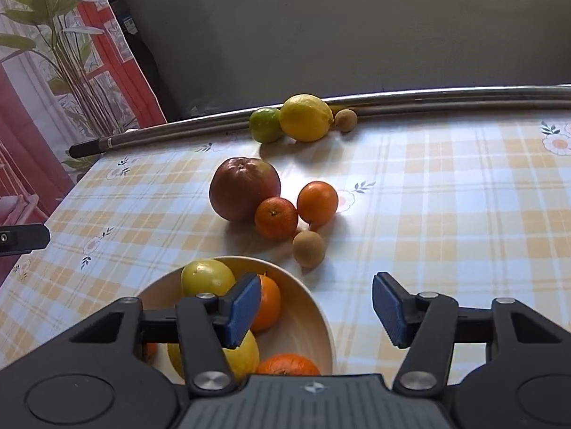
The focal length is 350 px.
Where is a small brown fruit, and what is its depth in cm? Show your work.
Location: (309, 248)
Edge pixels: (298, 233), (319, 264)
Size in the image = √((319 − 298)² + (264 − 233)²) = 37 px
Physical size ≈ 3.0 cm
Distance from the camera = focal length × physical size ÷ size in the image = 350 × 3.0 ÷ 37 = 28.4 cm
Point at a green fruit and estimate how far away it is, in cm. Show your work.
Location: (265, 124)
Edge pixels: (262, 109), (269, 143)
Size in the image = √((269 − 262)² + (143 − 109)²) = 35 px
Physical size ≈ 4.4 cm
Distance from the camera = focal length × physical size ÷ size in the image = 350 × 4.4 ÷ 35 = 44.0 cm
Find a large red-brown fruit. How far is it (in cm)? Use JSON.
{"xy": [244, 188], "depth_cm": 31.1}
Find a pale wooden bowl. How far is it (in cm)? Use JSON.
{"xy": [312, 320], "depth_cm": 22.2}
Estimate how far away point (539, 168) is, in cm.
28.4
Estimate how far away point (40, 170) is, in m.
0.738
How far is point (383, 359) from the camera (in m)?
0.206
